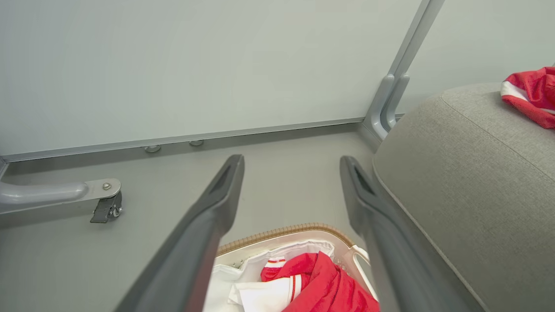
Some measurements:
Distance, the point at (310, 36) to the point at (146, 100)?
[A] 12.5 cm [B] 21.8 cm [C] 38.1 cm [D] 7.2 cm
C
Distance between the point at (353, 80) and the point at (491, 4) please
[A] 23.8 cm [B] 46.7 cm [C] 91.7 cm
B
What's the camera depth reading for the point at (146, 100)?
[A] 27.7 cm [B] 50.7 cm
B
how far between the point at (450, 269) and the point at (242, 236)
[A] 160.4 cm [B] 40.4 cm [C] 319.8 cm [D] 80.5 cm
B
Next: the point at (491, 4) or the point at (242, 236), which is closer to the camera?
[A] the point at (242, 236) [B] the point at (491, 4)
A
